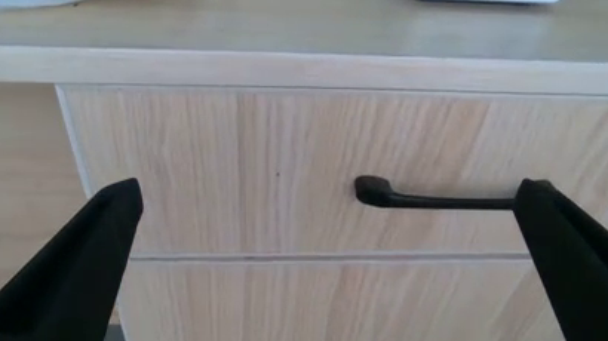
[request] Which one's further back, point (122, 33) or the black handle at pixel (438, 200)?
[a] the black handle at pixel (438, 200)
[b] point (122, 33)
[reply] a
[request] how far away is point (116, 73) from the camera in this shot
[a] 10.9 centimetres
[b] 23.6 centimetres
[reply] b
[request] Depth of point (570, 76) from the viewer?
[a] 25.8 centimetres
[b] 14.6 centimetres
[c] 45.4 centimetres
[reply] a
[request] How far is point (570, 76) away from the black handle at pixel (438, 200)?
[a] 6.5 centimetres
[b] 9.3 centimetres
[c] 13.1 centimetres
[reply] b
[request] distance camera point (154, 172)
[a] 27.5 centimetres
[b] 16.4 centimetres
[c] 9.7 centimetres
[d] 46.2 centimetres
[reply] a
[request] Which of point (499, 340) and point (447, 80) is at the front, depth-wise?
[a] point (447, 80)
[b] point (499, 340)
[reply] a
[request] What's the distance from my viewpoint to point (193, 86)?
[a] 10.3 centimetres
[b] 6.7 centimetres
[c] 24.4 centimetres
[d] 15.9 centimetres
[reply] c
